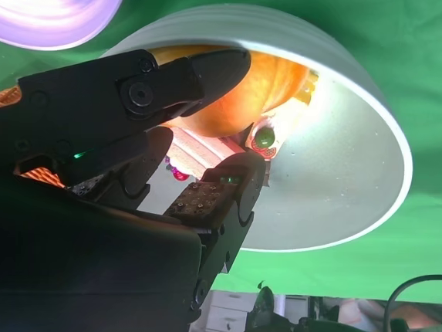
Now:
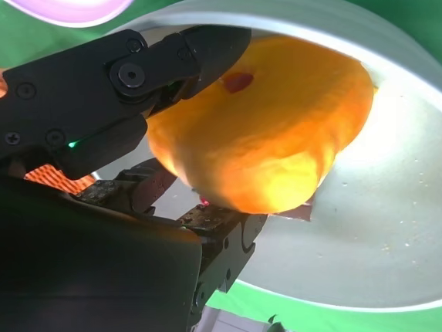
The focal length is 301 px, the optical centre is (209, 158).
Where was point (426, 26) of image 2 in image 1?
[344, 23]
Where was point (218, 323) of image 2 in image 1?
[213, 308]
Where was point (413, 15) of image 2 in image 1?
[334, 15]
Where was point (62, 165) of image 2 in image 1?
on the gripper
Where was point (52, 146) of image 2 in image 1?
on the gripper
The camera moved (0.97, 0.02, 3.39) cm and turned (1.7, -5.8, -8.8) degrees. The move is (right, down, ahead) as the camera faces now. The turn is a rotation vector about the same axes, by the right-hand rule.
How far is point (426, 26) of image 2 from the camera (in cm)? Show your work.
Same point in image 1: (344, 23)
Lens distortion: small
With the camera's turn undone = (344, 23) rotated by (-1.7, 5.8, 8.8) degrees = (400, 52)
Shift in x = 400 − 426 = -26 px
Pixels from centre = 400 − 209 = 191 px
Depth = (focal length × move right − pixels from centre × move ahead) ÷ shift = (301 × 0.97 − 191 × 3.39) ÷ (-26) = (291.97 − 647.49) ÷ (-26) = -355.52 ÷ (-26) = 13.7 cm
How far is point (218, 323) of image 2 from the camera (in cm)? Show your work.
Same point in image 1: (213, 308)
Lens distortion: small
With the camera's turn undone = (213, 308) rotated by (-1.7, 5.8, 8.8) degrees = (220, 321)
Shift in x = 220 − 218 = 2 px, too small to triangulate
Depth ≈ 197.0 cm
